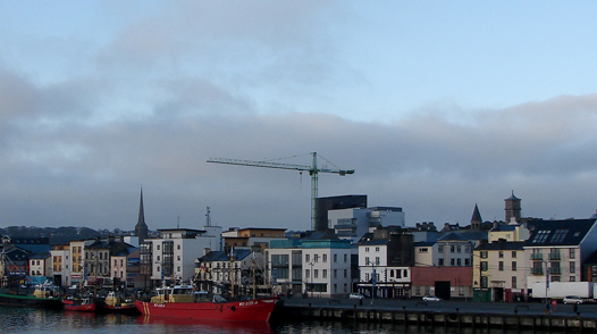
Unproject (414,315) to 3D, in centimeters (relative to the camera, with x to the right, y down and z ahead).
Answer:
(1137, 1454, 7911)

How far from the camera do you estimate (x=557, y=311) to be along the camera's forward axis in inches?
3026

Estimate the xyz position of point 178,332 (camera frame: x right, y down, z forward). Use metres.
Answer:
(-10.96, 15.11, 72.71)

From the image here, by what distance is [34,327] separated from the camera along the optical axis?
78.2 meters

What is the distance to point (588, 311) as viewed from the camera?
247 ft

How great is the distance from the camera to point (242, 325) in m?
79.3

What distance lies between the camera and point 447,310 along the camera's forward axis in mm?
80107

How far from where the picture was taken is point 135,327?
78.0 m

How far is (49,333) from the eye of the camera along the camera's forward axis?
72.2 m

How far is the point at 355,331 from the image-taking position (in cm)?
7397

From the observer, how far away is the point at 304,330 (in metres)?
75.2

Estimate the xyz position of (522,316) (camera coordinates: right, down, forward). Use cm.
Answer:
(1991, 1331, 7232)
